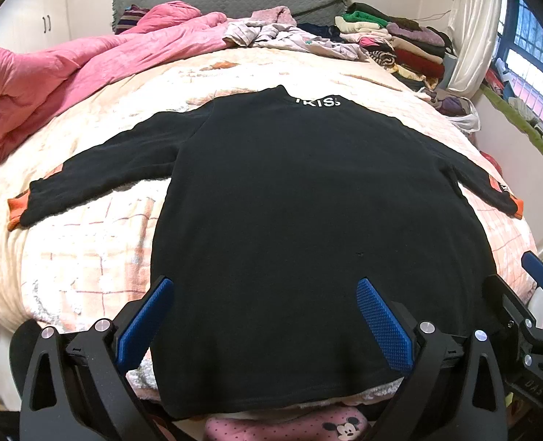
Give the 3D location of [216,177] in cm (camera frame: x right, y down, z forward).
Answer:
(-5.7, -4.4, 22.3)

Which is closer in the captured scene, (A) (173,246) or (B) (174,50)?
(A) (173,246)

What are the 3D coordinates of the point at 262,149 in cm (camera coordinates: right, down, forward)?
(-1.1, -8.4, 25.9)

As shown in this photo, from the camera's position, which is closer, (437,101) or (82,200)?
(82,200)

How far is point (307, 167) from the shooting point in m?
0.251

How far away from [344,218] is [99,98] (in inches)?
27.68

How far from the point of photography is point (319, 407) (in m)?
0.128

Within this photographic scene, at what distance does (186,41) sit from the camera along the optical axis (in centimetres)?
64.1

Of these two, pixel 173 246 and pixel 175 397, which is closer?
pixel 175 397

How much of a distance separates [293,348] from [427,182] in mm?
281

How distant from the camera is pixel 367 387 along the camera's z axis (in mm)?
126

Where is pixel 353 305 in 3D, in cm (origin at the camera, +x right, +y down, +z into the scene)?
(6.8, 6.9, 16.7)

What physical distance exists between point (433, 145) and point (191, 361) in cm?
50.6

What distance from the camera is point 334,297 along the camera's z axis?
0.559ft

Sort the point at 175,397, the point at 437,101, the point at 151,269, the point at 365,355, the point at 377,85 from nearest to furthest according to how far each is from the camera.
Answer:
the point at 175,397 → the point at 365,355 → the point at 151,269 → the point at 377,85 → the point at 437,101

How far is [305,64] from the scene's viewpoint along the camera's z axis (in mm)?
635

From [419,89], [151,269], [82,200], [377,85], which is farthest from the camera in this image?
[419,89]

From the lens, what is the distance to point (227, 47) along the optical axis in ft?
2.544

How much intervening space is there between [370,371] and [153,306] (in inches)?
6.31

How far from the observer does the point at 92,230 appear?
0.180 meters

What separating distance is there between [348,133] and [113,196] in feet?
1.086

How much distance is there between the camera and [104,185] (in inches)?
8.10

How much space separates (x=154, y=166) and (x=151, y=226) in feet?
0.256
